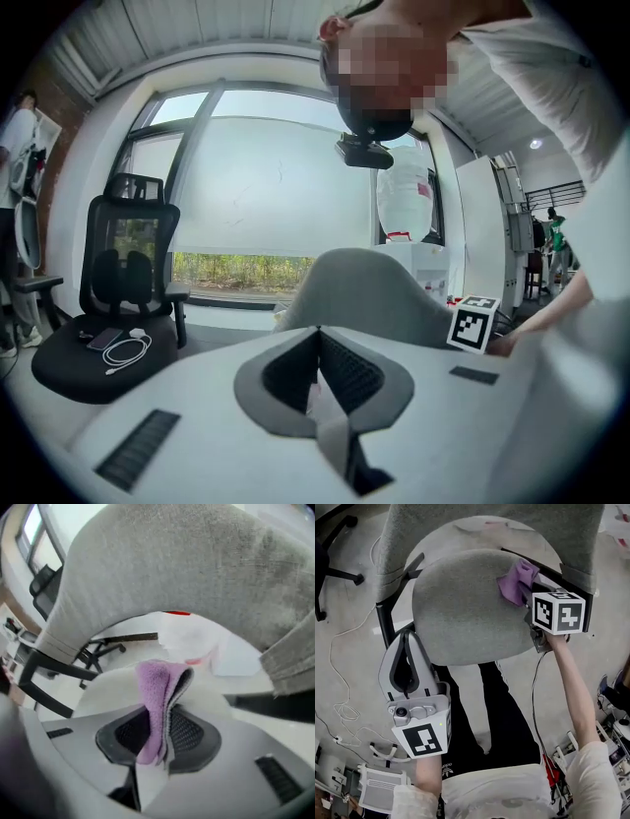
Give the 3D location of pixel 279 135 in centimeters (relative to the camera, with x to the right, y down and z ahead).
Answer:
(-30.4, -101.8, 108.0)

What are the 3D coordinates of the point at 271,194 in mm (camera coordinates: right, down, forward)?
(-323, -436, 1059)

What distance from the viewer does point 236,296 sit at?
1.01 meters

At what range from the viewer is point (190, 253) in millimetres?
932

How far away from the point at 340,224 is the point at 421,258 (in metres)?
0.75

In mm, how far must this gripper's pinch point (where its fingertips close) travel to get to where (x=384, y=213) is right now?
681

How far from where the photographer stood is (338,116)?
4.012 feet

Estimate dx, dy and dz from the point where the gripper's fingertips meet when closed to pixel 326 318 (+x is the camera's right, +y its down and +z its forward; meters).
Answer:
(0.021, 0.089, 0.191)

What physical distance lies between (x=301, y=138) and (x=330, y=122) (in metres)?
0.41

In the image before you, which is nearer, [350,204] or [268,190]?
[268,190]

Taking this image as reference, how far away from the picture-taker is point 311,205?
1.12m

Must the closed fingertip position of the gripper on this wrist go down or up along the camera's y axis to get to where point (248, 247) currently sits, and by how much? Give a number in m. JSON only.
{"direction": "up", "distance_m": 0.084}

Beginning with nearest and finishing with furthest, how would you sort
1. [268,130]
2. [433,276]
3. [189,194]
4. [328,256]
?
[328,256] → [433,276] → [189,194] → [268,130]

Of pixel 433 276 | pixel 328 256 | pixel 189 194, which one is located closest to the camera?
pixel 328 256

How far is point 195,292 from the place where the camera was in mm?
944

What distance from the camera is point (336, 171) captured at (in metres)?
1.18

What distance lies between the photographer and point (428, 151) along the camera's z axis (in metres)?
1.44

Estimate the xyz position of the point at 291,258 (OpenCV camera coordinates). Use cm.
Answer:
(-17.4, 5.7, 110.6)

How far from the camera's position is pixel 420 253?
0.48 metres

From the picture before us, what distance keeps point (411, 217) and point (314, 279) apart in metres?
0.55

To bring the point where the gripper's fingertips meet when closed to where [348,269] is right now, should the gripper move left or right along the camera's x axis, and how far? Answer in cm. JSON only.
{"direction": "right", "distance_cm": 7.0}

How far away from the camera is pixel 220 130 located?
967mm

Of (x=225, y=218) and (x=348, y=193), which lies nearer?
(x=225, y=218)

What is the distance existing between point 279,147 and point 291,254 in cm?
91.1

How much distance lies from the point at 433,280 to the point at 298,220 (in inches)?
36.00

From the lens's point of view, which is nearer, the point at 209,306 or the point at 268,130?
the point at 209,306

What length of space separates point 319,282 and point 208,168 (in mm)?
1292
